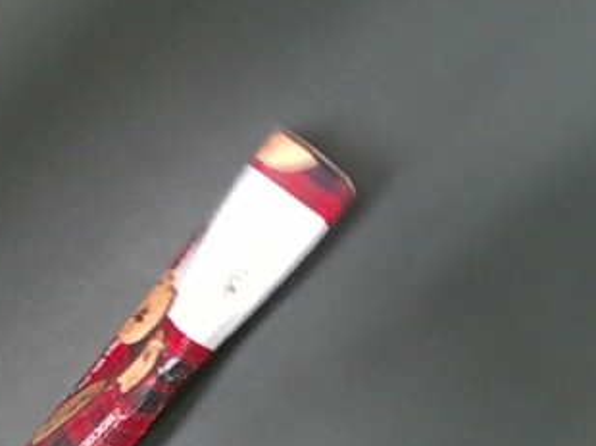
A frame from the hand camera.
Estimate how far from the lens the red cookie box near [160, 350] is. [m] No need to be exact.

0.32 metres from the camera.

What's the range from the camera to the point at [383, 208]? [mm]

That's 386 millimetres.

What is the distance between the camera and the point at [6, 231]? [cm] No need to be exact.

It's 39 centimetres away.

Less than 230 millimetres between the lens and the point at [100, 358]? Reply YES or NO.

NO

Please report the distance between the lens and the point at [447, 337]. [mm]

Close to 387 millimetres.

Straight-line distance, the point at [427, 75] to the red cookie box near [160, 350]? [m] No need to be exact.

Roughly 0.19 metres.

